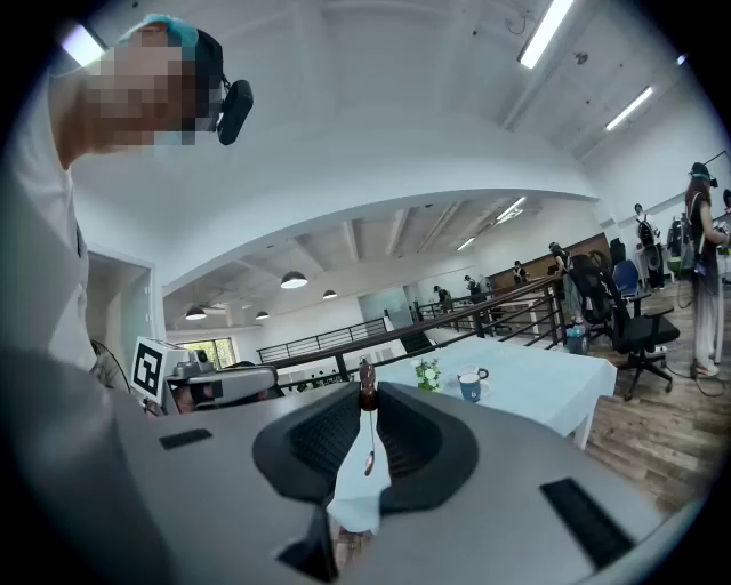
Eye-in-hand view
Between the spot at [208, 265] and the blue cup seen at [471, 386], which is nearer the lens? the blue cup seen at [471, 386]
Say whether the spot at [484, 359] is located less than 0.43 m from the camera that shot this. no
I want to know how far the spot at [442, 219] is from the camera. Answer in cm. approx. 490.7 cm
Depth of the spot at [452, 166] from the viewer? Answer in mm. approx. 1643 mm
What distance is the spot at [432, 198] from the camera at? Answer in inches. approx. 66.0 in
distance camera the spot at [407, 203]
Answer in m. approx. 1.699 m
